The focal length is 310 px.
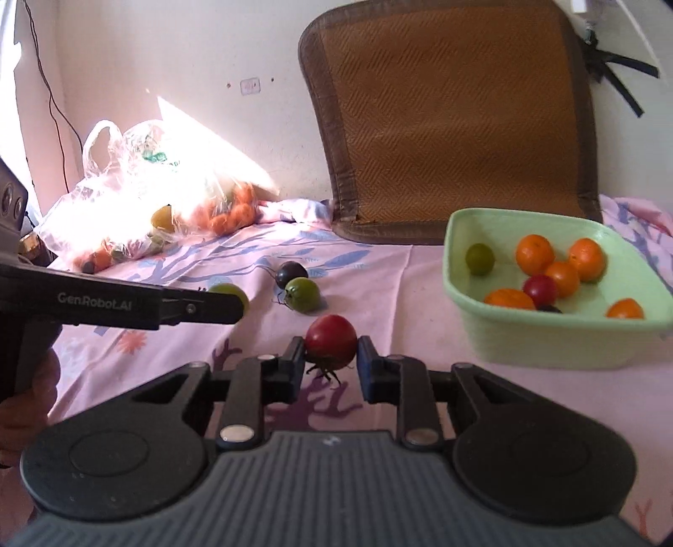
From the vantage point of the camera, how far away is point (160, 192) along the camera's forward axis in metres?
0.451

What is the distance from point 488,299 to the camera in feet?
0.614

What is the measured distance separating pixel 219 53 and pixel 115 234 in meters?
0.336

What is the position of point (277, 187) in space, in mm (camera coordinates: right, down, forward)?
(-85, -134, 488)

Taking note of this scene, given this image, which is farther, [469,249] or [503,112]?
[503,112]

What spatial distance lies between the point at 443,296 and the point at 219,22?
0.504 m

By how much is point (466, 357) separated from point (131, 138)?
1.739 ft

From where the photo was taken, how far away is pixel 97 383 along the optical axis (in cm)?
18.8

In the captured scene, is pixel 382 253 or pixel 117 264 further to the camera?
pixel 117 264

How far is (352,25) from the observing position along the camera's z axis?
31.3 cm

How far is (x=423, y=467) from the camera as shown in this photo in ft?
0.154

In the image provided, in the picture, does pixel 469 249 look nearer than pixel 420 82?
Yes

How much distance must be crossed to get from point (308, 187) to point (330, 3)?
0.286 meters

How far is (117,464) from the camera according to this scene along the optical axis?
1.57 inches

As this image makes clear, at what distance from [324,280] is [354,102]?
0.248m

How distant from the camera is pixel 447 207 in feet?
1.283

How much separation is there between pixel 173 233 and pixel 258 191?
6.15 inches

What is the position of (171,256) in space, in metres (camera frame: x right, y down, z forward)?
(-0.220, -0.019, 0.396)

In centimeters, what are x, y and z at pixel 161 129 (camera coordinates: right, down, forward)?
(-27.5, -23.0, 42.0)

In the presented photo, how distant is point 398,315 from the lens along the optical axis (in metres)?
0.231

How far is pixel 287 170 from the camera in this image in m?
0.468
